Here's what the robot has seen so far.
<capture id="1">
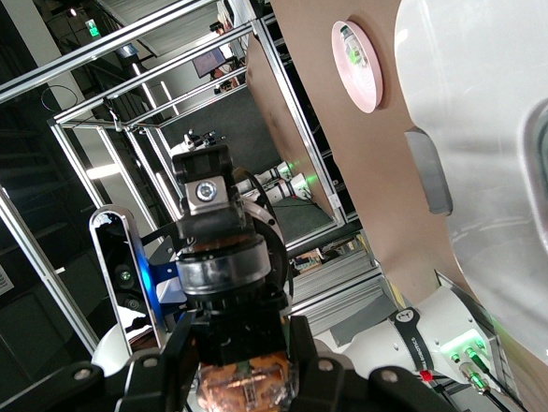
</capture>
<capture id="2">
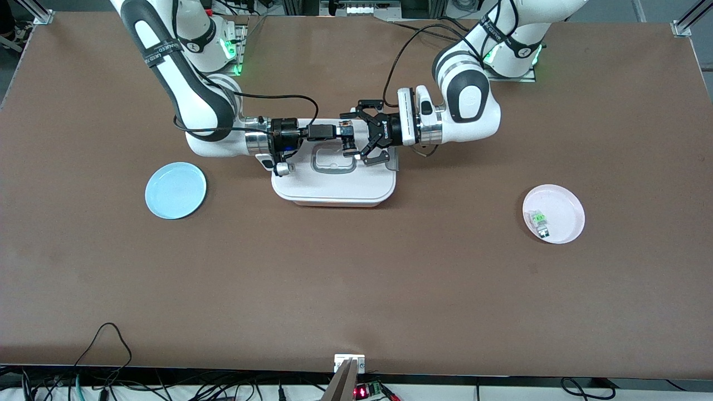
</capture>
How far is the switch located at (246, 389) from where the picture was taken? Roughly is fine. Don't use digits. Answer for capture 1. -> Five inches.
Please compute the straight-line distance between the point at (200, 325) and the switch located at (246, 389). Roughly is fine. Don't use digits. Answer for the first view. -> One inch.
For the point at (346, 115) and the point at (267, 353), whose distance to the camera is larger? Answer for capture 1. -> The point at (346, 115).
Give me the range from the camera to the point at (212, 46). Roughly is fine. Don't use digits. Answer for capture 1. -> Seventy-five inches.
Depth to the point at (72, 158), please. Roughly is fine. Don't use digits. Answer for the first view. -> Seventy-seven inches.
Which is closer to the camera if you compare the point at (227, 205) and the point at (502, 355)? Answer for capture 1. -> The point at (227, 205).
